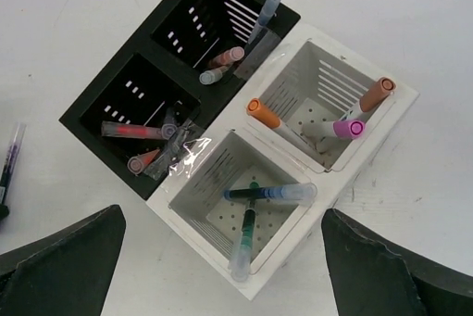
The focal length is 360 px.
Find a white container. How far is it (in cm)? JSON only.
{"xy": [312, 78], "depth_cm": 32.8}
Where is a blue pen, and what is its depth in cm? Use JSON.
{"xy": [13, 150], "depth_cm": 45.3}
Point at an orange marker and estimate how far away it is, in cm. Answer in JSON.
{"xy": [258, 110], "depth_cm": 26.4}
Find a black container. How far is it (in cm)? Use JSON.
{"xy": [206, 16], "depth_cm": 34.5}
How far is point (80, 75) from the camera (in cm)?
46.1
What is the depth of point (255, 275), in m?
0.249
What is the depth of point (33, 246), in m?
0.101
